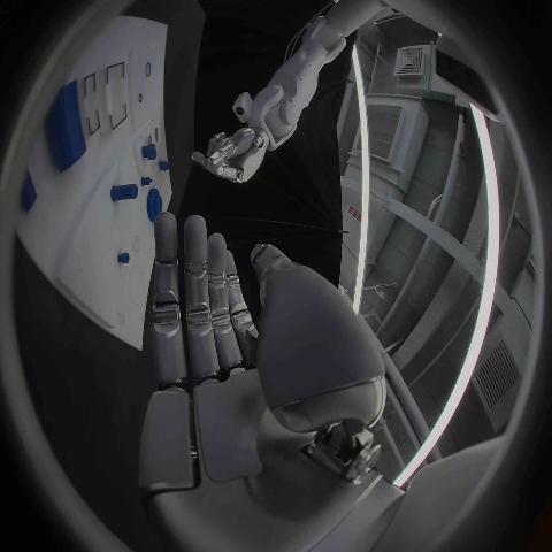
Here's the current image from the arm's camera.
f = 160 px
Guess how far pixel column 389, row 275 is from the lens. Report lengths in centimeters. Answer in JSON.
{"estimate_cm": 223.1}
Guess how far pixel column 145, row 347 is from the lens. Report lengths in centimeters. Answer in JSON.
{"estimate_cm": 25.0}
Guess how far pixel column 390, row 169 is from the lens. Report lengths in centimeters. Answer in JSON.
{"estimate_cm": 178.0}
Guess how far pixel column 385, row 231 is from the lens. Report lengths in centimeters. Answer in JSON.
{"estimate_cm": 217.2}
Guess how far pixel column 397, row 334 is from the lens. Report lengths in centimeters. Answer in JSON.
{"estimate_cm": 215.0}
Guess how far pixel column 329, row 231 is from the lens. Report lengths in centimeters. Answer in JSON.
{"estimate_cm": 107.6}
